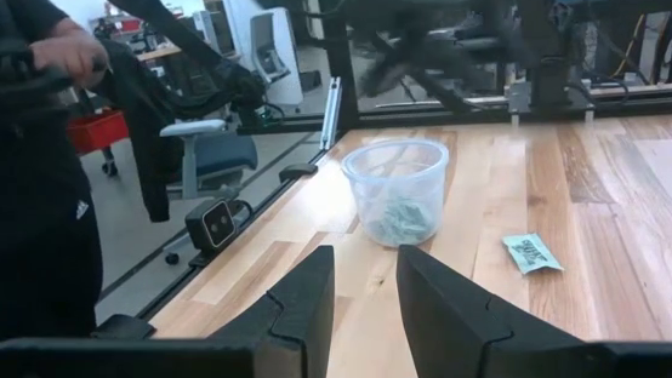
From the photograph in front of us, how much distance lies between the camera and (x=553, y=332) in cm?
6.2

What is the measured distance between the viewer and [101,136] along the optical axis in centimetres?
304.0

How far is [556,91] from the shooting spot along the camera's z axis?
646mm

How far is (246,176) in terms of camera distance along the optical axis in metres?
1.72

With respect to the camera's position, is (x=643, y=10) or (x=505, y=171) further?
(x=643, y=10)

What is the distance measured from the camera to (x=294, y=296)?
7.3 cm

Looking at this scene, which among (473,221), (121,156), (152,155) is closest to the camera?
(473,221)

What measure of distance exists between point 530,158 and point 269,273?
0.39 metres

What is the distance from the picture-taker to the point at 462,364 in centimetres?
6.7

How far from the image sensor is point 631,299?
0.29 m

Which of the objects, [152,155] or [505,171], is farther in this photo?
[152,155]

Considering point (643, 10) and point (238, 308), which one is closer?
point (238, 308)

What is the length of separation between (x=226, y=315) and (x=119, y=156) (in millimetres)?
3986

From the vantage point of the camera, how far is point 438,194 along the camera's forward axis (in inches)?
14.88

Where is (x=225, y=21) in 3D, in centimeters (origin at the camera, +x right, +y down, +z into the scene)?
(-121.0, -182.9, 427.1)

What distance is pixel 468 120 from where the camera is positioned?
0.73 meters

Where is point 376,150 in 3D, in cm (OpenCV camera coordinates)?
(4.4, -4.1, 43.0)

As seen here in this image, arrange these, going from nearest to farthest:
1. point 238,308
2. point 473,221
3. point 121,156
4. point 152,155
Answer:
point 238,308 < point 473,221 < point 152,155 < point 121,156

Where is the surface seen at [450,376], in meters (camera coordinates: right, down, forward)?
(0.021, 0.034, 0.072)

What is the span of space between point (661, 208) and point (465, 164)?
22.8 centimetres

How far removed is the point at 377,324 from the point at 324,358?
0.24 meters

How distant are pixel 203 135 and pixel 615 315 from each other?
1.58 metres

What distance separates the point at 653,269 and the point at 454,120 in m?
0.47
